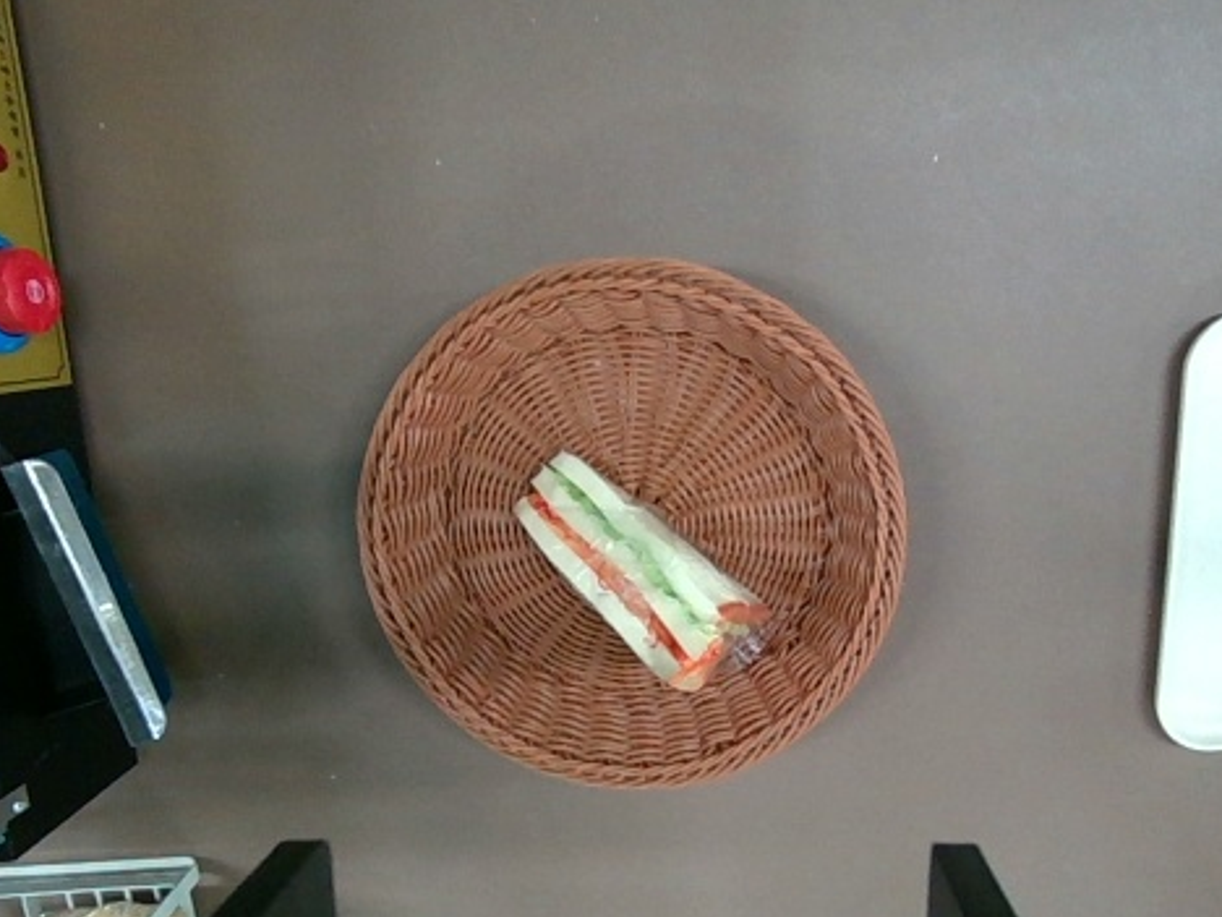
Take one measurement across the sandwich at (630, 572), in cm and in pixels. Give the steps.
Actual span ≈ 5.4 cm
Opposite edges: (596, 607), (672, 531)
Apparent span = √((672 - 596)² + (607 - 531)²) = 107 px
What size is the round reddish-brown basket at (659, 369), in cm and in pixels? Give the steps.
Actual span ≈ 28.9 cm
Opposite edges: (359, 522), (904, 522)
Apparent span = 904 - 359 = 545 px
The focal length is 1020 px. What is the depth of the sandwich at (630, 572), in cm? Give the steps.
Depth = focal length × actual span / apparent span = 1020 × 5.4 / 107 = 51.5 cm
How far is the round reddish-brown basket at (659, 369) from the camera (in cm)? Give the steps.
Depth = focal length × actual span / apparent span = 1020 × 28.9 / 545 = 54.1 cm
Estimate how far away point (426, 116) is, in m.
0.537
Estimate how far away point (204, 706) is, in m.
0.630
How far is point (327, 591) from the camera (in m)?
0.609
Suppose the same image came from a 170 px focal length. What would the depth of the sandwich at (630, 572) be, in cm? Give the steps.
Depth = focal length × actual span / apparent span = 170 × 5.4 / 107 = 8.6 cm
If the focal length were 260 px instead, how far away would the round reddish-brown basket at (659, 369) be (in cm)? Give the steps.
Depth = focal length × actual span / apparent span = 260 × 28.9 / 545 = 13.8 cm
